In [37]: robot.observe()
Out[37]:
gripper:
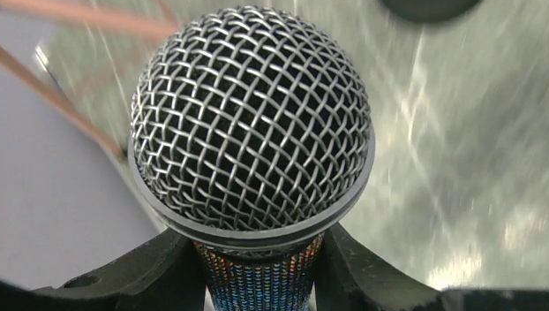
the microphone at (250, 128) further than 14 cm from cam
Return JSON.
{"result": false}
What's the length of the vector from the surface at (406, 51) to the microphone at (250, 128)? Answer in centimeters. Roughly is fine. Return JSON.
{"result_cm": 35}
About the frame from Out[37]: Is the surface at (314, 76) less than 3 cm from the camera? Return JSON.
{"result": false}
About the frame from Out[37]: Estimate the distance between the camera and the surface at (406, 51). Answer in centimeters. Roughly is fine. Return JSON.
{"result_cm": 37}
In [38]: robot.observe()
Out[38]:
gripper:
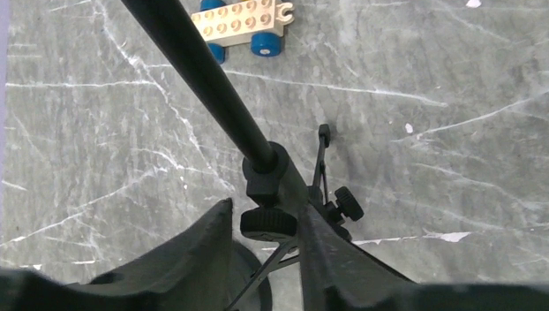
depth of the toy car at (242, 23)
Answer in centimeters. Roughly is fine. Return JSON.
{"result_cm": 36}
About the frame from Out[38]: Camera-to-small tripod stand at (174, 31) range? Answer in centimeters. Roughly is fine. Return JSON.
{"result_cm": 8}
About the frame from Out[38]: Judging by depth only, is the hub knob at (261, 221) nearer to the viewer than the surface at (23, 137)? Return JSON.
{"result": true}
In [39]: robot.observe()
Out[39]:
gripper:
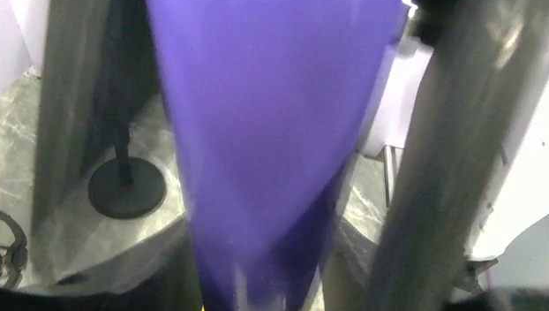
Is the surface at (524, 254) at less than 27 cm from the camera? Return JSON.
{"result": false}
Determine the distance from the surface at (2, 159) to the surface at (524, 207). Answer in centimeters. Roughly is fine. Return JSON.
{"result_cm": 70}
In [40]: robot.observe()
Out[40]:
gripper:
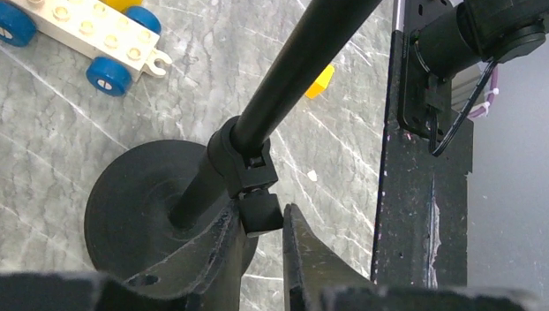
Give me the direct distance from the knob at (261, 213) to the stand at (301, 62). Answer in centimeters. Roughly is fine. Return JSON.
{"result_cm": 6}
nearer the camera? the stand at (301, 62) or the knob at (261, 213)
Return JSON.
{"result": "stand"}
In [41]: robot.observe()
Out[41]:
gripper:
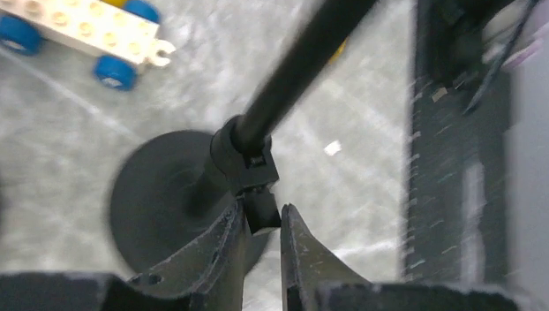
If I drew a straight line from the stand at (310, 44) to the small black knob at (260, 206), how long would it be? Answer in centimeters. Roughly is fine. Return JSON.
{"result_cm": 6}
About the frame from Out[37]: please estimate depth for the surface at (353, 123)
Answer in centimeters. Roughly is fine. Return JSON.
{"result_cm": 8}
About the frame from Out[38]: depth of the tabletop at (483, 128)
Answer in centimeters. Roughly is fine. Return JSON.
{"result_cm": 28}
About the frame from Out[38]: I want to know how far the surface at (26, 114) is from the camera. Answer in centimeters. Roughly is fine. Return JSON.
{"result_cm": 55}
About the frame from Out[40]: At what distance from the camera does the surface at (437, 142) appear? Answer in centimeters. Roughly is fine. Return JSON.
{"result_cm": 40}
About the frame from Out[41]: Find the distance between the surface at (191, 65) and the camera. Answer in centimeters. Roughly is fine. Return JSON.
{"result_cm": 30}
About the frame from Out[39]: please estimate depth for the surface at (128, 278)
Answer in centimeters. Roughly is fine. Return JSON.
{"result_cm": 7}
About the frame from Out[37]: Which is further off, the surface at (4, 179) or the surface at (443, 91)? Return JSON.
{"result": "surface at (4, 179)"}
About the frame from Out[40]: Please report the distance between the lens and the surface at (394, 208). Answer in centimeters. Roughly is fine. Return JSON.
{"result_cm": 36}
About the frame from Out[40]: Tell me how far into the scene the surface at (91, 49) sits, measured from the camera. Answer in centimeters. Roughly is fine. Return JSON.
{"result_cm": 25}
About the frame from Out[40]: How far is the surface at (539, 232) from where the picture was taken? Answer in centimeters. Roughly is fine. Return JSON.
{"result_cm": 45}
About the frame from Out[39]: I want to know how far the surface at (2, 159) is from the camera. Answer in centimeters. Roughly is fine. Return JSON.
{"result_cm": 58}
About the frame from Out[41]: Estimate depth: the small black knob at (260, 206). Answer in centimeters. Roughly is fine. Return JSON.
{"result_cm": 13}
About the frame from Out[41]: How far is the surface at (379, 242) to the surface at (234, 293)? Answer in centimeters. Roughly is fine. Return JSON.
{"result_cm": 25}
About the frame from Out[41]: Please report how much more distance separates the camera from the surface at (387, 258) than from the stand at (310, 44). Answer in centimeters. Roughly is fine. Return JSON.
{"result_cm": 23}
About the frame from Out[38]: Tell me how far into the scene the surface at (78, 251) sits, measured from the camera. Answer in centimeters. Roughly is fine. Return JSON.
{"result_cm": 46}
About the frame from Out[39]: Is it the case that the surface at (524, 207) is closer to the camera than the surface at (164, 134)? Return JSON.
{"result": true}
